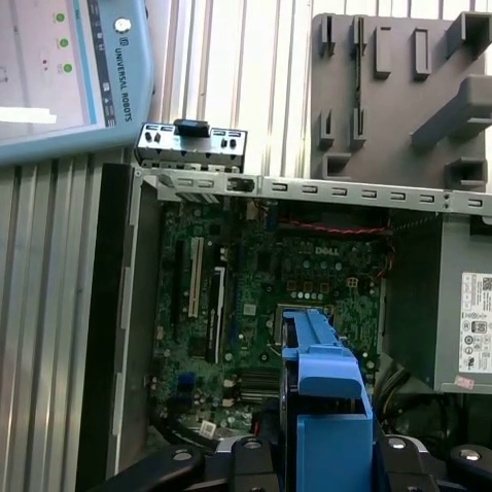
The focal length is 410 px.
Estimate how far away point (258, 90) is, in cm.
47.3
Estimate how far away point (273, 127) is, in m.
0.472
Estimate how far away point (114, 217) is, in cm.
29.0
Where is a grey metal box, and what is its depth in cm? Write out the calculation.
Position in the image: (485, 308)
Endpoints: (457, 391), (464, 216)
Size in the image = sqrt((464 - 457)^2 + (391 - 216)^2) = 175 px
Physical size ≈ 13.6 cm
Distance from the camera = focal length * physical size / size in the image = 410 * 13.6 / 175 = 31.9 cm
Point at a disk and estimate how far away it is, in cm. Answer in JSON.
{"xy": [322, 394], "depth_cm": 10.9}
